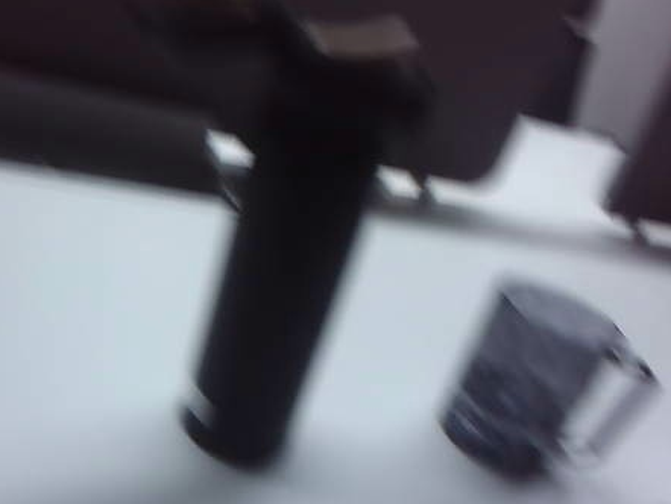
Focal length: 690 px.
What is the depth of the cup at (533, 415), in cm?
42.4
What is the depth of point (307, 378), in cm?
35.8
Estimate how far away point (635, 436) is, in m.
0.520
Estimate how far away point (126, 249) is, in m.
0.545
